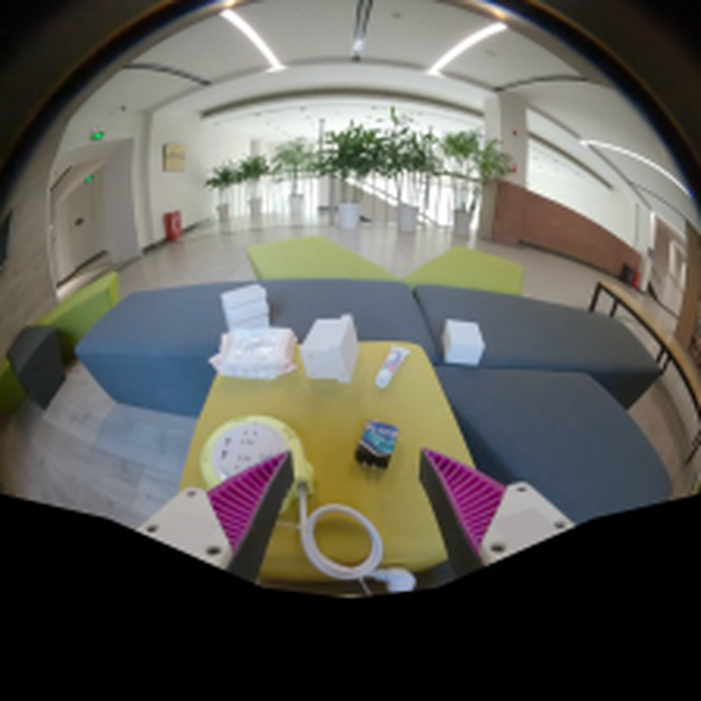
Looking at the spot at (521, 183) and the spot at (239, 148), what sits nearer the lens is the spot at (521, 183).
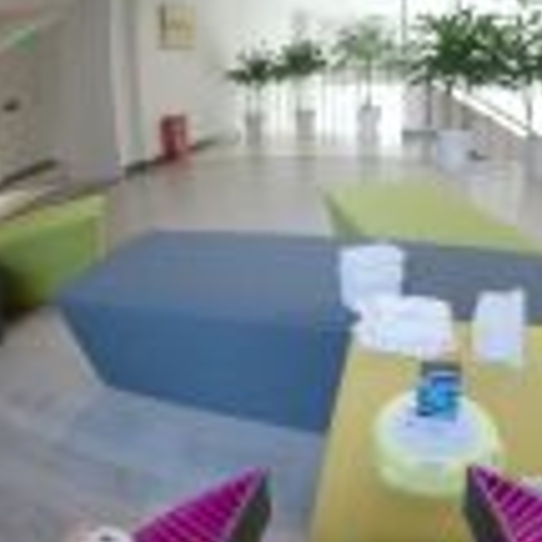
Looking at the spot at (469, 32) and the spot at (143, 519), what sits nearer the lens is the spot at (143, 519).
